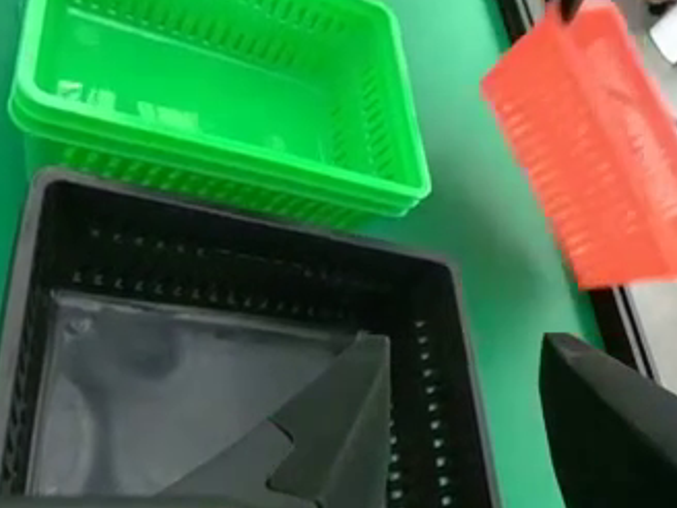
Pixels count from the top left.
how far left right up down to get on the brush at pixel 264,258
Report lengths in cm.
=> I can't spot any brush.
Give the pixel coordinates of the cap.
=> I'd need a view that shows the cap, and this one doesn't.
